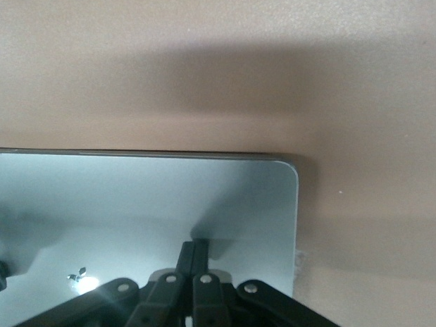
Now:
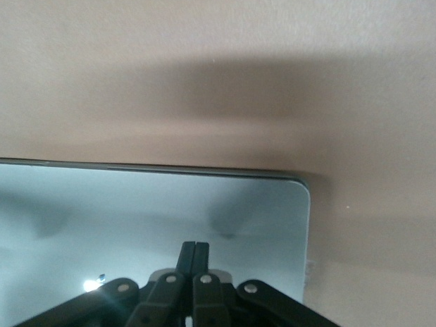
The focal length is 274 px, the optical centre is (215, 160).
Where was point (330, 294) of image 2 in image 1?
[323, 287]
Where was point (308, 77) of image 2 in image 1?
[295, 44]
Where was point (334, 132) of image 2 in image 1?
[325, 107]
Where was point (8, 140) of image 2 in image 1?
out of view
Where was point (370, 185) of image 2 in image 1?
[366, 167]
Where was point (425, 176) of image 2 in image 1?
[427, 155]
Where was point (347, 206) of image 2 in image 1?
[340, 191]
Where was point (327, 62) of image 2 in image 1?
[316, 26]
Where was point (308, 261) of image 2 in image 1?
[299, 251]
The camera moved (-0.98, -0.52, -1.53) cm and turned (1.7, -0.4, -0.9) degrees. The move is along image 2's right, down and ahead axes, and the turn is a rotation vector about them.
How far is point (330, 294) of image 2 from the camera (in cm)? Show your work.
Same point in image 1: (323, 287)
Lens distortion: small
With the camera's turn undone = (323, 287) rotated by (-1.7, 0.4, 0.9) degrees = (325, 299)
Parallax in x = 325 - 330 = -5 px, too small to triangulate
Depth by eye ≈ 17.6 cm
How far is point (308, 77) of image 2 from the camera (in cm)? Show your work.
Same point in image 1: (295, 44)
Lens distortion: small
With the camera's turn undone = (295, 44) rotated by (-1.7, 0.4, 0.9) degrees = (298, 55)
Parallax in y = 55 - 77 = -22 px
Pixels from centre = 55 - 160 = -105 px
Depth = (focal length · move down - pixels from centre · move ahead) / parallax = (274 · (-0.52) - (-105) · (-1.53)) / (-22) = (-142.48 - 160.65) / (-22) = -303.13 / (-22) = 13.8 cm
